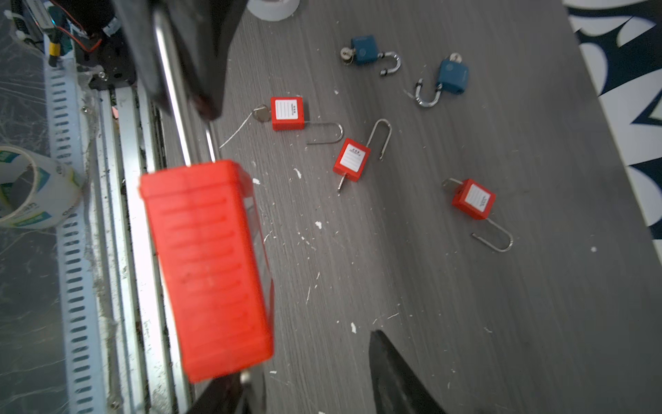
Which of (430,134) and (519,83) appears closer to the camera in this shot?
(430,134)

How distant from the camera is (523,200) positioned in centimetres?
35.7

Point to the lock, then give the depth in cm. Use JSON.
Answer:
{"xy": [211, 268], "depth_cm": 5.1}

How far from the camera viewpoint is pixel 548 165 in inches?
14.53

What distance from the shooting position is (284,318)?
0.305m

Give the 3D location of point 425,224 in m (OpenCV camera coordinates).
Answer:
(0.159, 0.022, 0.339)

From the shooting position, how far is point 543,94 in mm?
388

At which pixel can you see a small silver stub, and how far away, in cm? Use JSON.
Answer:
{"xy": [246, 376], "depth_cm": 7.4}

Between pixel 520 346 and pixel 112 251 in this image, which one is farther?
pixel 520 346

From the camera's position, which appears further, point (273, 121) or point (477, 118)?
point (477, 118)

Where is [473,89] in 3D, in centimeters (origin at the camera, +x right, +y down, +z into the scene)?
(25.6, -18.2, 37.8)

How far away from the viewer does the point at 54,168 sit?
10.84 inches

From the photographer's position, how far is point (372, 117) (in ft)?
1.171

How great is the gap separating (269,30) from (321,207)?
0.276 meters

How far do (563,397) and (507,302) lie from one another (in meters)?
0.137

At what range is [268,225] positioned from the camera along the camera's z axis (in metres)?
0.321

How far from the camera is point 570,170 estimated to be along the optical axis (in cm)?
37.1

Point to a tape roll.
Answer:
(32,193)

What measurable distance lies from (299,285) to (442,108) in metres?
0.338

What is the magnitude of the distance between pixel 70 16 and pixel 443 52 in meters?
0.527
